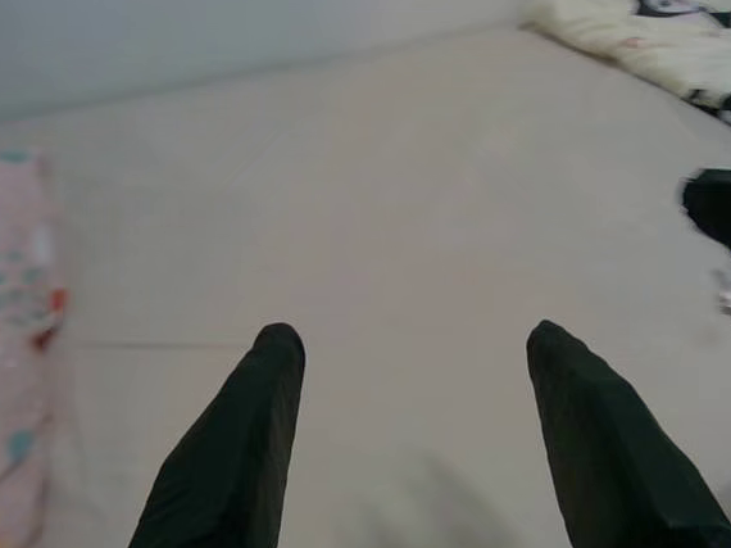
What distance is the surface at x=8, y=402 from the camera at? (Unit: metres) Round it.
0.39 m
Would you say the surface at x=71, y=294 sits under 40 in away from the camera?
Yes
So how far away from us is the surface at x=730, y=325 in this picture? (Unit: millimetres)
477 mm
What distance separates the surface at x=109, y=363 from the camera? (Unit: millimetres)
488 mm
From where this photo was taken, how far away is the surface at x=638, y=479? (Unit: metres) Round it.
0.06 m
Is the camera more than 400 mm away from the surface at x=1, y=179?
Yes
